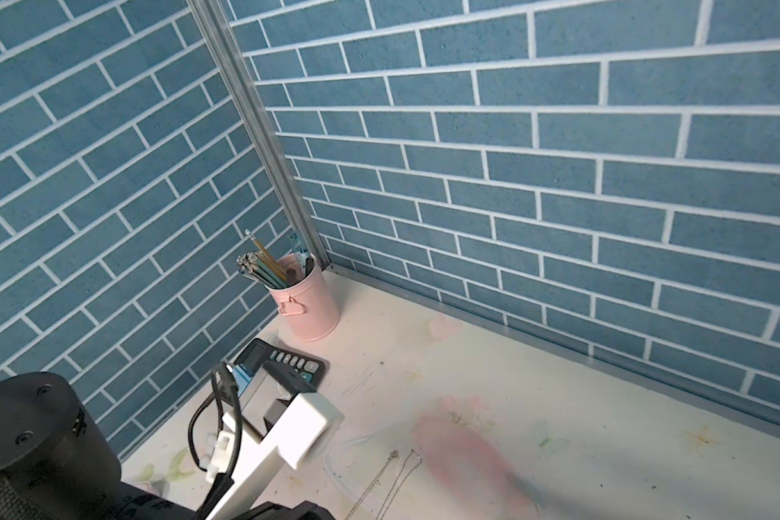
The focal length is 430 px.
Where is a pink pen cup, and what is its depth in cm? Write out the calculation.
Position in the image: (308, 308)
Endpoints: (285, 319), (331, 294)
Size in pixels = sqrt((331 - 285)^2 + (319 - 294)^2) = 52 px
Actual size: about 8.7 cm
Distance = focal length * actual size / size in pixels = 430 * 8.7 / 52 = 71.9 cm
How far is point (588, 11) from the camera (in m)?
0.342
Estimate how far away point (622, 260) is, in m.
0.461
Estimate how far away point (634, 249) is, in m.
0.442
